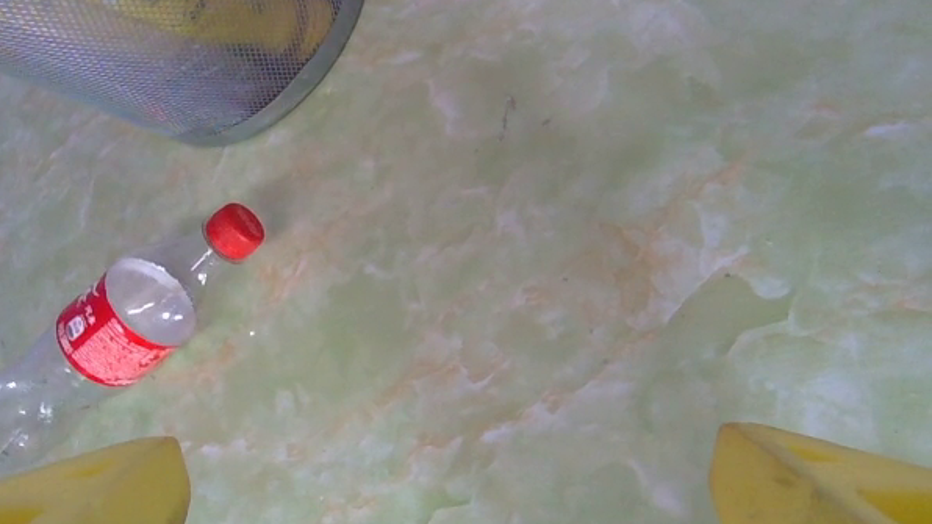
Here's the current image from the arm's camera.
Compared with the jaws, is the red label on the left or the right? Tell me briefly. Pretty sure it's left.
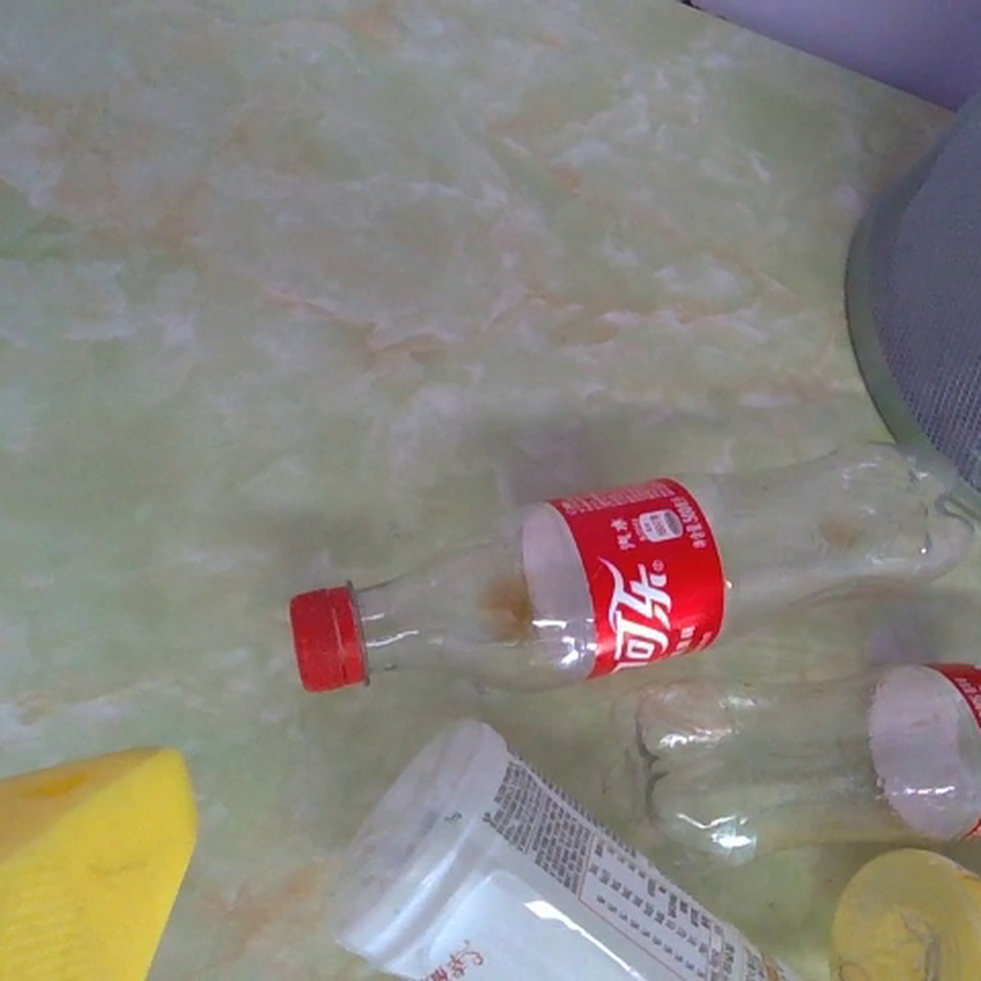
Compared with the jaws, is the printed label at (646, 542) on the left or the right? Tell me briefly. Pretty sure it's right.
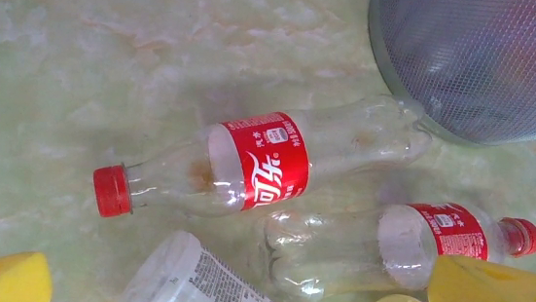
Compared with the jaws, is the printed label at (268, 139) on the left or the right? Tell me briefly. Pretty sure it's right.
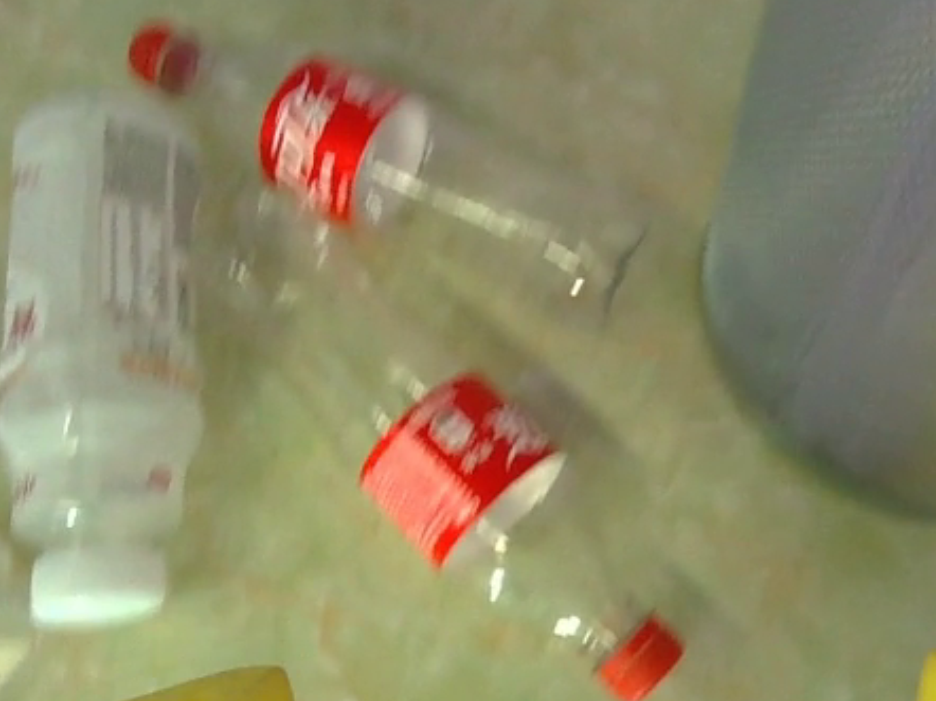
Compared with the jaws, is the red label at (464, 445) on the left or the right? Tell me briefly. Pretty sure it's left.
